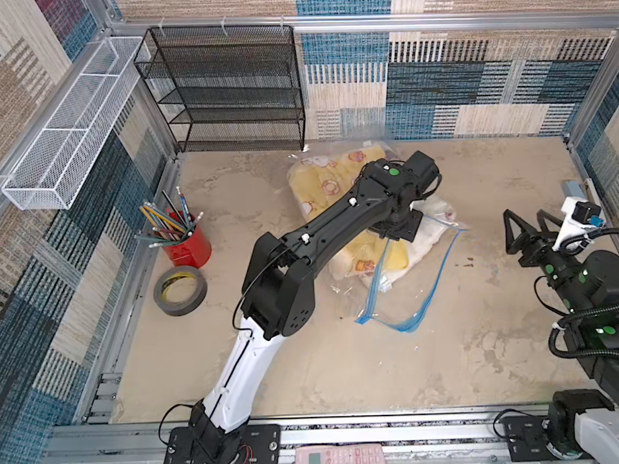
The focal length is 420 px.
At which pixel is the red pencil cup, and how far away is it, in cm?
(199, 250), 97.5 cm
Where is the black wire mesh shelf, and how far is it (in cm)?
(212, 85), 110.7 cm
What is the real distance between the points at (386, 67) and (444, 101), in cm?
20.1
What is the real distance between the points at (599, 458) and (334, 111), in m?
0.933
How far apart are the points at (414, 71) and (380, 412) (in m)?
0.793
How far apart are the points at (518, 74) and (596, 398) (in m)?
0.770
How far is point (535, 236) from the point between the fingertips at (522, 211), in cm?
9.9
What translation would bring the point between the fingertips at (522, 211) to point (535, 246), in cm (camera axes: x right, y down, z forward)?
-1.5, 5.2, -9.4
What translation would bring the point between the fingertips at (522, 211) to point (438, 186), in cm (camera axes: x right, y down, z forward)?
-15.8, -4.8, -0.7
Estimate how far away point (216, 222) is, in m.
1.069
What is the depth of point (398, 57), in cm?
105.7
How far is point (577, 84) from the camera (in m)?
1.123
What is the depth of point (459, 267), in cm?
97.6
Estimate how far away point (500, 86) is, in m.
1.130
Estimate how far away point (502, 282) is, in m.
0.948
